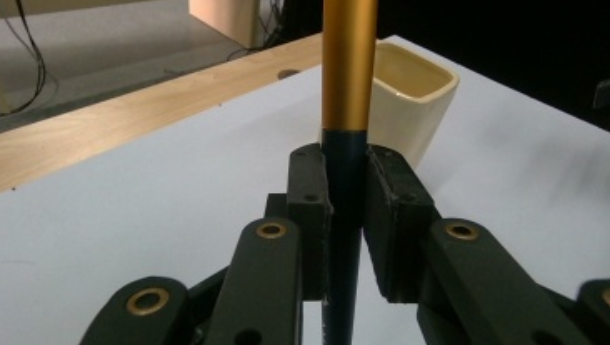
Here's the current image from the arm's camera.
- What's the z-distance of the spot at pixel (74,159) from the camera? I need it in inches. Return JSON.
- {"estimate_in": 13.1}
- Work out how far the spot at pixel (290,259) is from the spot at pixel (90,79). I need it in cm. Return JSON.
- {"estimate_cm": 177.4}
